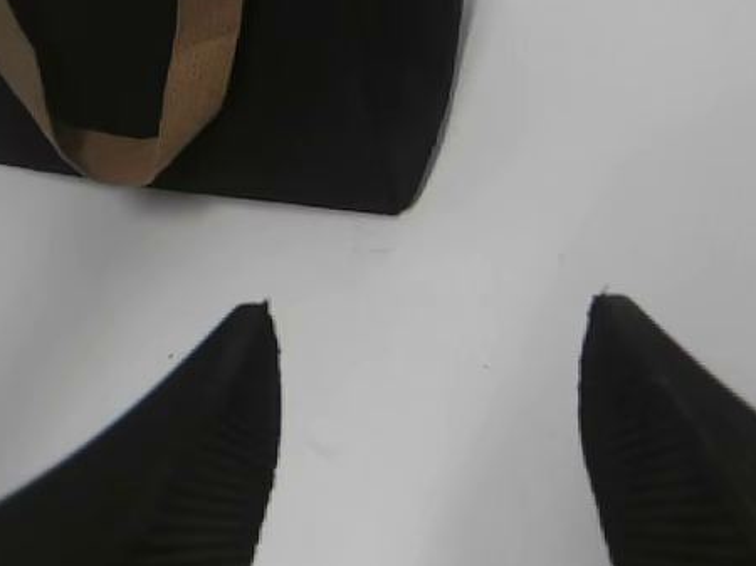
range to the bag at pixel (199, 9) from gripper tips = 25.6 centimeters.
